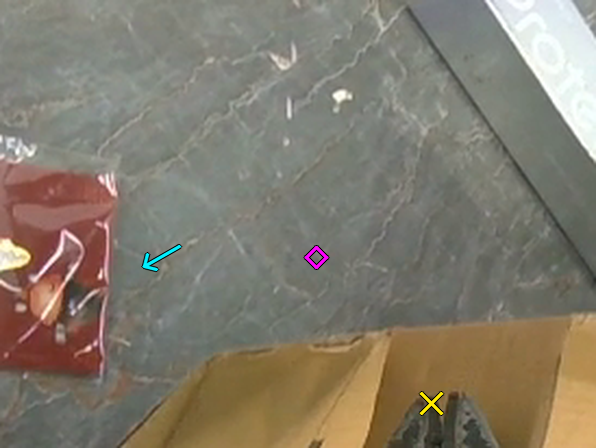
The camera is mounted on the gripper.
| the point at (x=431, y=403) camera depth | 13.9 cm. |
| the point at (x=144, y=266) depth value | 27.5 cm. |
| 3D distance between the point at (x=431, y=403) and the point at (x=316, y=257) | 16.4 cm. |
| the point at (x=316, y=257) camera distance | 30.2 cm. |
